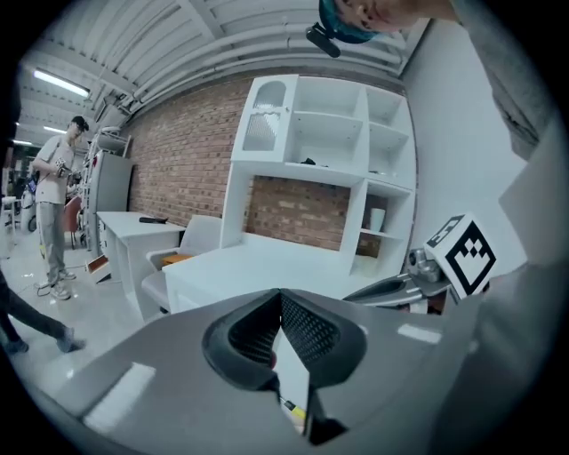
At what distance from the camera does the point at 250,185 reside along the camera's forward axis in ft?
3.294

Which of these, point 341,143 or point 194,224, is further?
point 194,224

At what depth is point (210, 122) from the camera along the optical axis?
40.69 inches

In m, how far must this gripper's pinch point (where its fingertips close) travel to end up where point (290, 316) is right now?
0.025

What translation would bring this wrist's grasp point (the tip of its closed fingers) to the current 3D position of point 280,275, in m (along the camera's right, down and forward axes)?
(-0.019, 0.154, 0.431)

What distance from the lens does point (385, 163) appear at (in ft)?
2.342

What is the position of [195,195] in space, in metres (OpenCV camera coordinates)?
(-0.827, -0.289, 1.111)

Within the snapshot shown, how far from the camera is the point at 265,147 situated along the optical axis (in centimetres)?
62.8

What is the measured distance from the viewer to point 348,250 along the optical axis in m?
0.686

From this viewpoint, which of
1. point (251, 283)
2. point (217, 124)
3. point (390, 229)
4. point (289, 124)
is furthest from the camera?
point (217, 124)

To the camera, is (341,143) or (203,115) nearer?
(341,143)

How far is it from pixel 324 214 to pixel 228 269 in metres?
0.703

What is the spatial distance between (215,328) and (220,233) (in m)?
1.096

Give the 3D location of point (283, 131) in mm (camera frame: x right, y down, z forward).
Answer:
(0, -485, 600)

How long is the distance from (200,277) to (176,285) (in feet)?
0.322

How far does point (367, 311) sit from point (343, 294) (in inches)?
18.46

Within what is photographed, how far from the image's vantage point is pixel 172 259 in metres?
0.880

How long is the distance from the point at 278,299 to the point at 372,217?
75.8cm

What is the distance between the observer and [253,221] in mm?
1024

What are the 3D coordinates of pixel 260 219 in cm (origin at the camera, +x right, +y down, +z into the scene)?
(-17.0, -5.1, 101.1)

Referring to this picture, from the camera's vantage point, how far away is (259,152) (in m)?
0.635

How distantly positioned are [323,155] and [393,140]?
18.74 inches

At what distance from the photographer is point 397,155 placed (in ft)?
2.127

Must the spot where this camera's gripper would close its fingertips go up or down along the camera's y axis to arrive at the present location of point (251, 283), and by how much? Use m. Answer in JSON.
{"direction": "down", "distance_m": 0.150}

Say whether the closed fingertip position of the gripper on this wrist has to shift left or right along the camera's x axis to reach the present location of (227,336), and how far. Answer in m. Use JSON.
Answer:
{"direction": "left", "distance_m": 0.034}

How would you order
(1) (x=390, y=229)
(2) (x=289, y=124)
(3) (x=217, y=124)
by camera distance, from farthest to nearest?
(3) (x=217, y=124) → (1) (x=390, y=229) → (2) (x=289, y=124)

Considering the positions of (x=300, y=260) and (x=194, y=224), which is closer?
(x=300, y=260)
